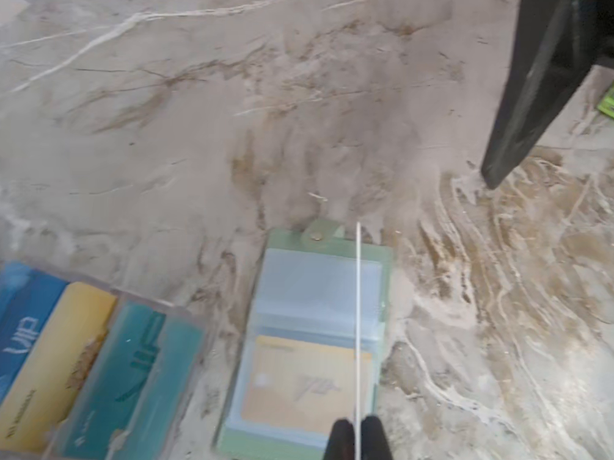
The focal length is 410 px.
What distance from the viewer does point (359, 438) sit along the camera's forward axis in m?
0.089

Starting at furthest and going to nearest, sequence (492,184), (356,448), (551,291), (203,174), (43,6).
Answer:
(43,6)
(203,174)
(551,291)
(492,184)
(356,448)

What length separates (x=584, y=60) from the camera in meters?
0.154

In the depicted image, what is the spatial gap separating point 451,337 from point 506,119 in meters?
0.216

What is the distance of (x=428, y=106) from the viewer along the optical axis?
0.395m

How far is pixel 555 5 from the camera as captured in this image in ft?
0.402

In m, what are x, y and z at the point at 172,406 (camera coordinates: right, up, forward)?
(-0.090, -0.113, 0.303)

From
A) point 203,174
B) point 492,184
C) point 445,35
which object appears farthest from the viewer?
point 445,35

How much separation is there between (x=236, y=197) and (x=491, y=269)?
22.5 centimetres

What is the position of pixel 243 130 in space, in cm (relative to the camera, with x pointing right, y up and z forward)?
(-5.8, 8.8, 39.9)

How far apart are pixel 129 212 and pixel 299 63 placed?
0.693 feet

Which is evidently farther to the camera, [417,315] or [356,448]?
[417,315]

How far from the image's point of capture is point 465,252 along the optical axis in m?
0.336

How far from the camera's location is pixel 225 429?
0.297m

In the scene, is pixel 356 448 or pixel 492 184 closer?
pixel 356 448

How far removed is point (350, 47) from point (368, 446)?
16.32 inches

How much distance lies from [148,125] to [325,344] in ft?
0.843

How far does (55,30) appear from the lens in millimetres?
465

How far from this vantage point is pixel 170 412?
0.302 meters

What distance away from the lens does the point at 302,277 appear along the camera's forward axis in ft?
1.084

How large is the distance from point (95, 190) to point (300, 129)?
0.187 metres

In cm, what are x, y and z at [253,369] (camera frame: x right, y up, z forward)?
(-3.6, -9.3, 30.7)

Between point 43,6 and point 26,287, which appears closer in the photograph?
point 26,287
